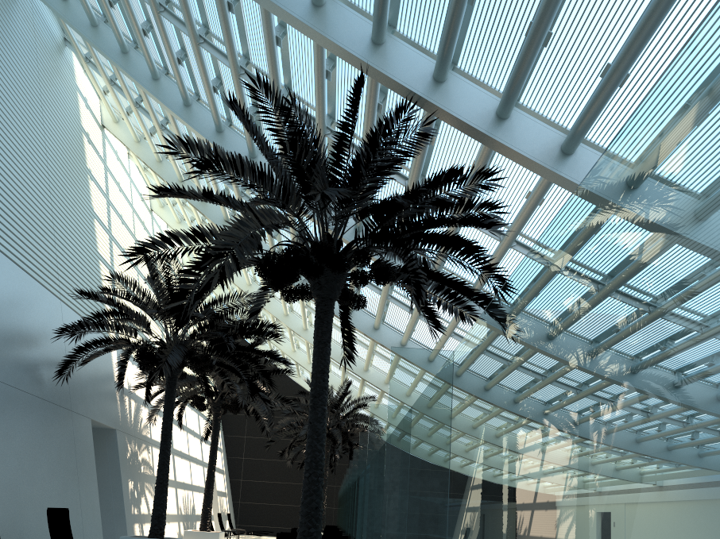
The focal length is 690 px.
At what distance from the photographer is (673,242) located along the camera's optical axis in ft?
6.55

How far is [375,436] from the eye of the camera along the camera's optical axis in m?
8.05

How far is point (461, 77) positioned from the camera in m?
9.74

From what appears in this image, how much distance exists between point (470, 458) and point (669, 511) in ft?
9.03

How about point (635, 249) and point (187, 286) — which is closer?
point (635, 249)

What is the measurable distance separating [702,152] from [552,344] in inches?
48.8

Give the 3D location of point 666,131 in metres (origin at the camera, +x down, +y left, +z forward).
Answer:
(-0.39, -0.90, 2.15)

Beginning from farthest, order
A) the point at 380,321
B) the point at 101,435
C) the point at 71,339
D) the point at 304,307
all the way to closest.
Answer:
the point at 304,307 → the point at 380,321 → the point at 101,435 → the point at 71,339

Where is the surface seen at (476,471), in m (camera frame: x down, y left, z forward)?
(1.27, -0.74, 4.23)

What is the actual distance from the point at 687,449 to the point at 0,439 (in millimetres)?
11807

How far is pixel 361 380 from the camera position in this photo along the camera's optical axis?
28.8 meters

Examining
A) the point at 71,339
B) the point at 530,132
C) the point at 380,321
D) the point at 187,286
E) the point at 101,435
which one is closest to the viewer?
the point at 187,286

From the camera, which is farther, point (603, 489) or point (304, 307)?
point (304, 307)

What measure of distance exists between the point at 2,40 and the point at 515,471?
51.6ft

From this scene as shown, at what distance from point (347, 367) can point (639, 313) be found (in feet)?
81.9

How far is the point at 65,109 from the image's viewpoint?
19185mm

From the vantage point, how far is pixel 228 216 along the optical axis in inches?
861

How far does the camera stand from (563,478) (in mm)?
2638

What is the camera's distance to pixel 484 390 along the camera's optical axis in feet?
13.9

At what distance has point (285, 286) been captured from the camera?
9.14 meters

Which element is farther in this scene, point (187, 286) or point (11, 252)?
point (11, 252)

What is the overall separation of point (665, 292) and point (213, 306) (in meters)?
13.6

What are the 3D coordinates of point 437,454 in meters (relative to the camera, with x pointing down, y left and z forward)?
(1.43, -0.61, 5.24)
